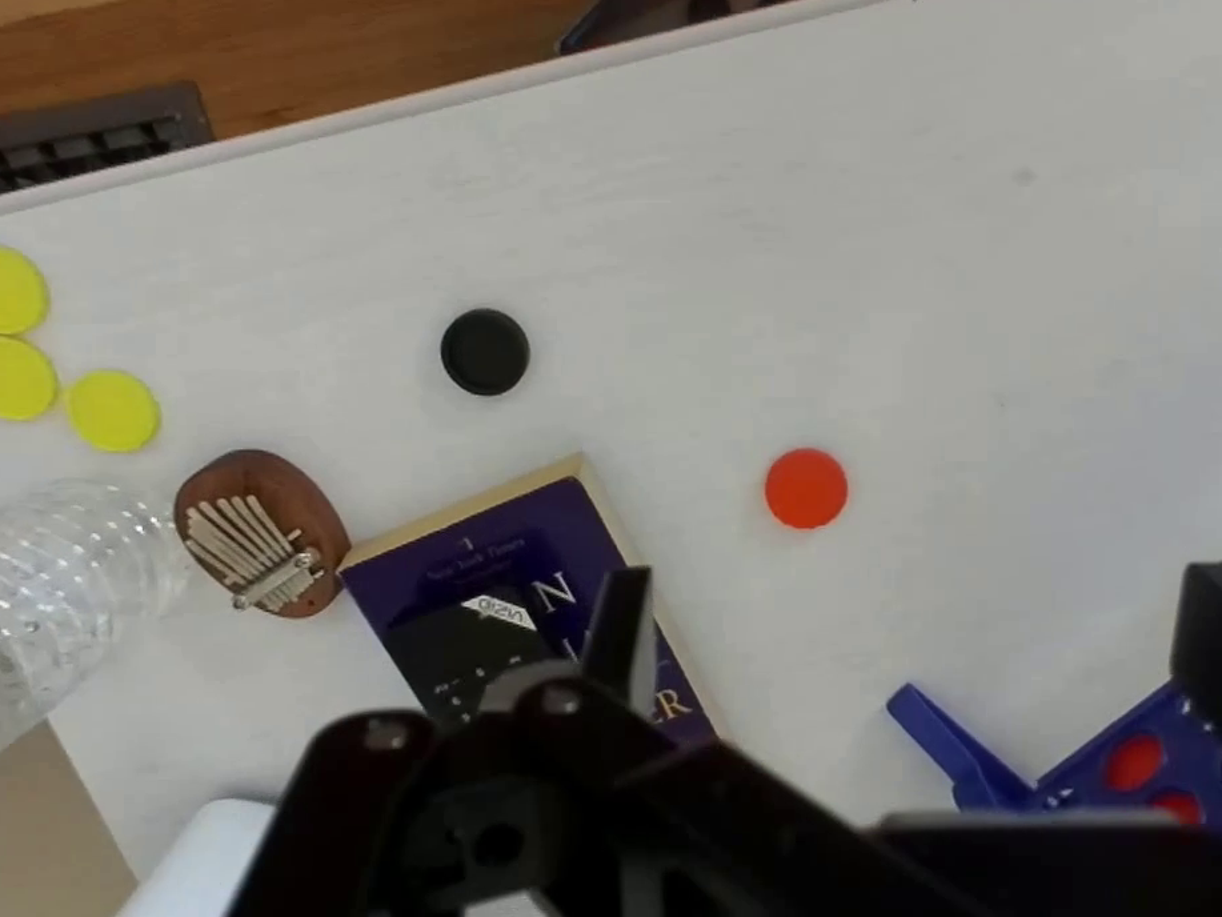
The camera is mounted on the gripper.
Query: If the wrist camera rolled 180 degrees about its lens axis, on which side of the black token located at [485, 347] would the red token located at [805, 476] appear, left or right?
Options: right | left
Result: left
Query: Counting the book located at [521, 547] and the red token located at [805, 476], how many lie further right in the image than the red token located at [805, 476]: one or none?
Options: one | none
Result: none
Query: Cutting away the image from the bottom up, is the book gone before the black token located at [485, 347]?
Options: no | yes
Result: yes
